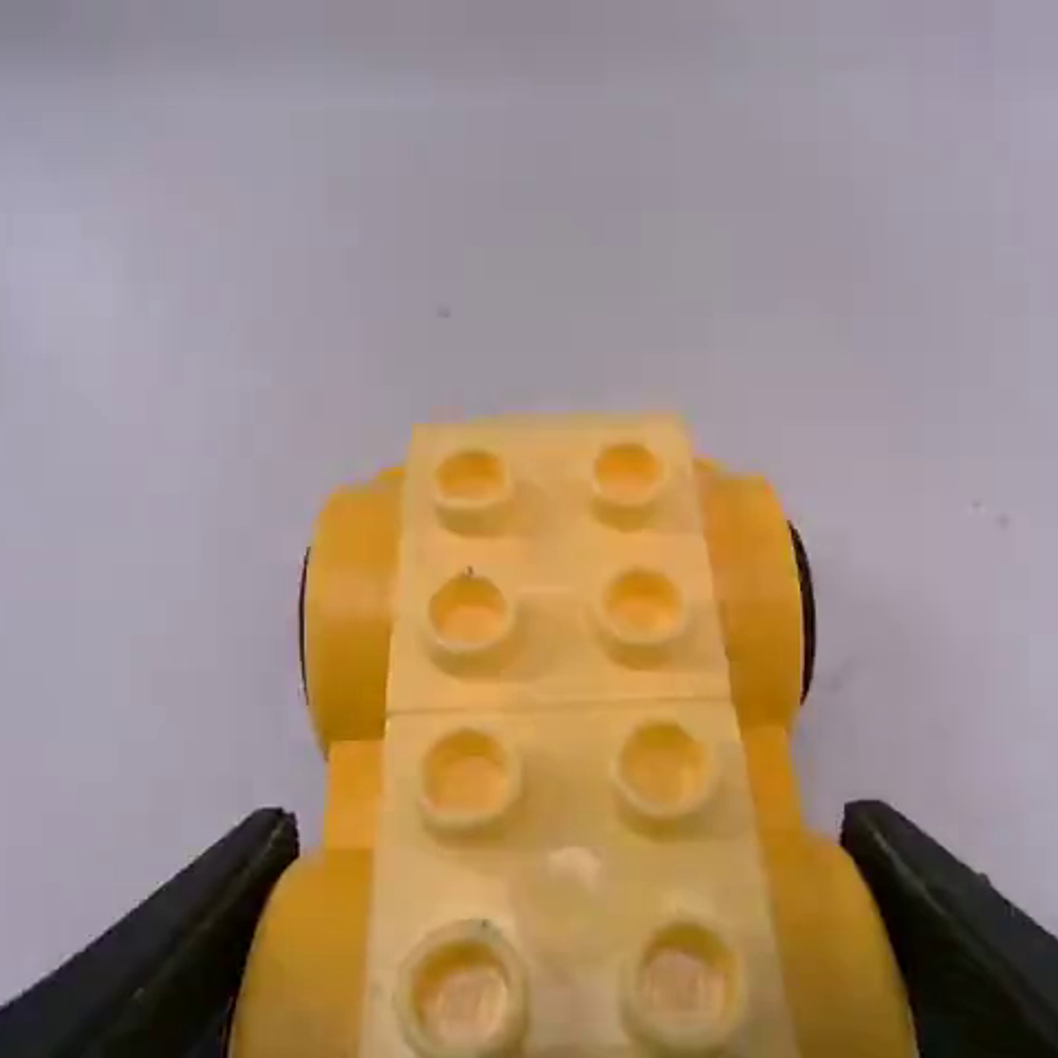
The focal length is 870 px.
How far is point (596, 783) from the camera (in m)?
0.07
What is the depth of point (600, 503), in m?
0.08
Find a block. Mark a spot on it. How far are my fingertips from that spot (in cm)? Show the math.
Where the fingertips would meet: pixel (579, 856), depth ≈ 9.5 cm
Block: pixel (574, 887), depth ≈ 6.5 cm
Ahead = object depth − fingertip depth = 6.5 − 9.5 = -3.0 cm
Right of the fingertips ≈ -0.1 cm
Down from the fingertips ≈ -0.9 cm
Total distance = √(ahead² + right² + down²) = √((-3.0)² + (-0.1)² + (-0.9)²) = 3.1 cm
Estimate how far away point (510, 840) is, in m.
0.07
